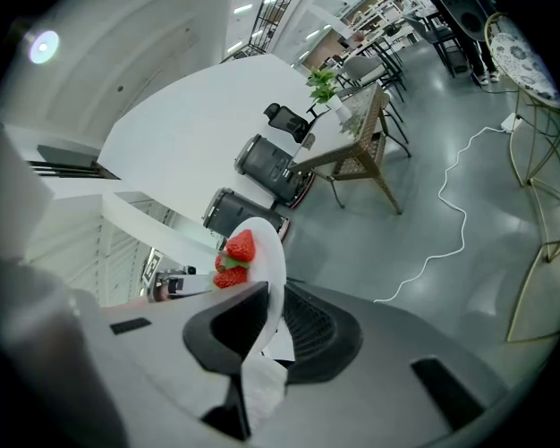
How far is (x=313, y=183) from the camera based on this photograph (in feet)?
6.08

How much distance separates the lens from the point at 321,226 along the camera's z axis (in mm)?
1372

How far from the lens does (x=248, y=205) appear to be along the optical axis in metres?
1.71

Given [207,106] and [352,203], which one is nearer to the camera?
[352,203]

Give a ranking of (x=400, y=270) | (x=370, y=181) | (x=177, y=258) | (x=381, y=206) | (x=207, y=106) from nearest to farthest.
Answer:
(x=400, y=270), (x=381, y=206), (x=370, y=181), (x=177, y=258), (x=207, y=106)

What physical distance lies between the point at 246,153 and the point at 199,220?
4.705 ft

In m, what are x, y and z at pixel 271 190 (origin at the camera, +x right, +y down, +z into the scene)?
(-0.120, -0.481, 1.868)

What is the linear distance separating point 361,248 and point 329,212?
551mm

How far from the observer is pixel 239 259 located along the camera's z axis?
0.458ft

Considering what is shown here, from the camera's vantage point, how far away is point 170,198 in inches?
75.94

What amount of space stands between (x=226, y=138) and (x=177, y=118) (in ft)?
3.24

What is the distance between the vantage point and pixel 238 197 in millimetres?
1695

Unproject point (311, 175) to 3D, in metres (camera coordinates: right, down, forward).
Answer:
(0.466, -0.706, 1.881)

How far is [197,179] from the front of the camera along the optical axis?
77.55 inches

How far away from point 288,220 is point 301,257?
2.180 ft

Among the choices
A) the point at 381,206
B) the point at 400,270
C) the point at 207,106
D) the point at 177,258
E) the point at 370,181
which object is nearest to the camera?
the point at 400,270

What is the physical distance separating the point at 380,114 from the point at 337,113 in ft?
0.96

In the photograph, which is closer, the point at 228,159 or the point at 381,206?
the point at 381,206

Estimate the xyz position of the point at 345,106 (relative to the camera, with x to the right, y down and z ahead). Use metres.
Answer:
(0.444, -0.784, 0.677)

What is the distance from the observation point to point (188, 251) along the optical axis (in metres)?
1.44

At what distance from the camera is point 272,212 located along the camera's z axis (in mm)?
1900

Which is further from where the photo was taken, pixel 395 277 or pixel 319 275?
pixel 319 275

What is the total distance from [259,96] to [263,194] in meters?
1.81
